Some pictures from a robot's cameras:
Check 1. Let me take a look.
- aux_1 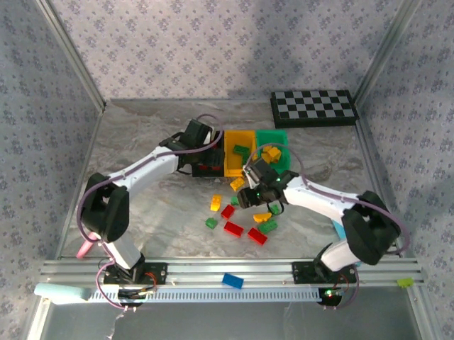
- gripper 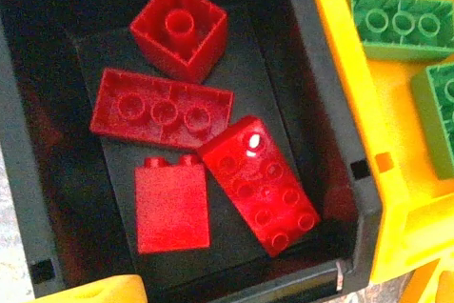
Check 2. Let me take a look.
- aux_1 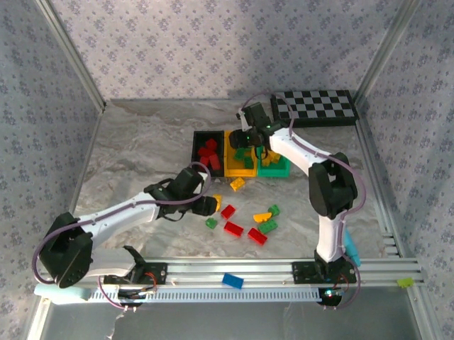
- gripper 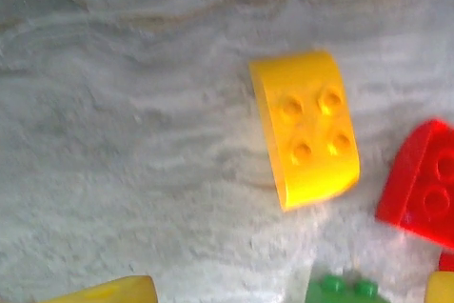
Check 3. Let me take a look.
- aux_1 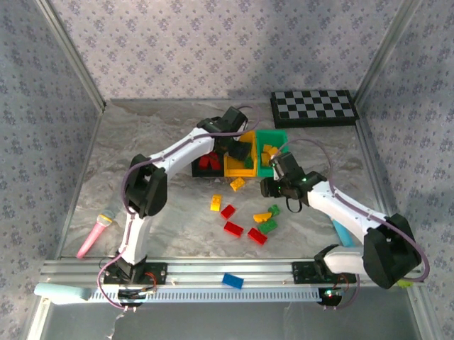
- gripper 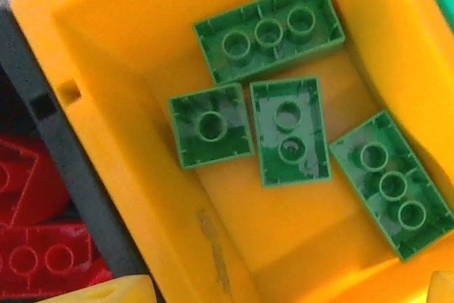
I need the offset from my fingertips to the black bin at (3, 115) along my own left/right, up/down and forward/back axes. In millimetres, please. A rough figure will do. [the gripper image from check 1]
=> 95 millimeters to the left, 30 millimeters up, 46 millimeters forward
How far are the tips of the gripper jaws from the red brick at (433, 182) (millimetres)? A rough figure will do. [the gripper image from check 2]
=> 90 millimeters
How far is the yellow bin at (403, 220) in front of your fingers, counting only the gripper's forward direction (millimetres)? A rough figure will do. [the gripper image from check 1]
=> 54 millimeters
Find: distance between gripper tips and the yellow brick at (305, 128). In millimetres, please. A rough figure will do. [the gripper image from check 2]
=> 67 millimeters
